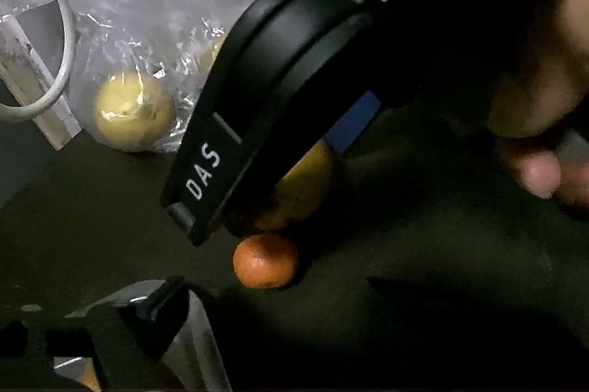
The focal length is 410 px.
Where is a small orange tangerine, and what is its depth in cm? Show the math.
Location: (266, 259)
Endpoints: (233, 265), (298, 258)
Size in pixels = √((298 − 233)² + (265 − 258)²) = 65 px
Physical size ≈ 2.9 cm
Distance from the camera = focal length × physical size ÷ size in pixels = 410 × 2.9 ÷ 65 = 18.3 cm
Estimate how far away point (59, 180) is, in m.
0.310
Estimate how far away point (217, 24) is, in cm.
25.3
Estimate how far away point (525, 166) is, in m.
0.085
